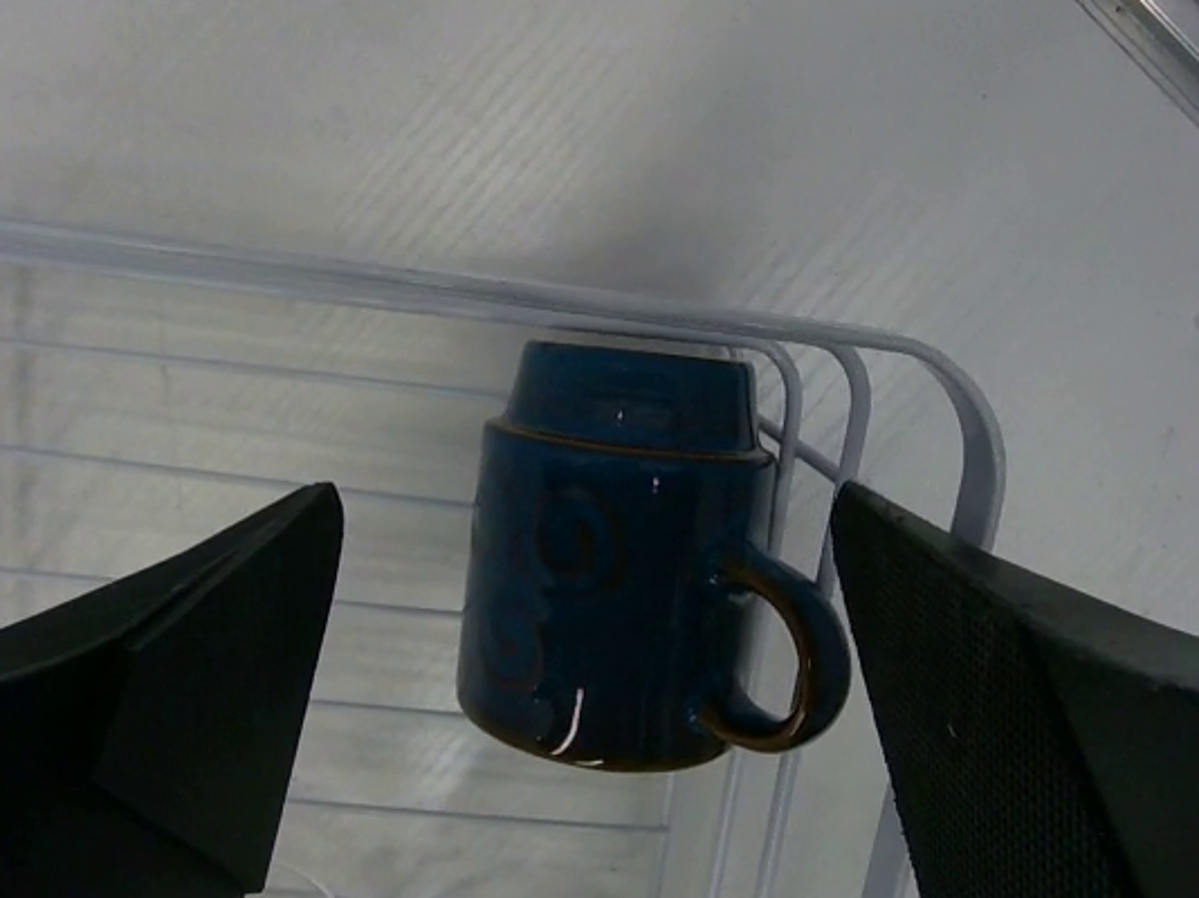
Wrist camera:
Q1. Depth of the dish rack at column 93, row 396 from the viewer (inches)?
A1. It's 9.4 in away.

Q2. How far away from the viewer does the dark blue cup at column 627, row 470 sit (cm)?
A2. I'd say 16.4 cm.

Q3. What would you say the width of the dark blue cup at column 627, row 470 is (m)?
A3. 0.066 m

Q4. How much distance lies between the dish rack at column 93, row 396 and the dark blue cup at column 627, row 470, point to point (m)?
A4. ~0.161 m

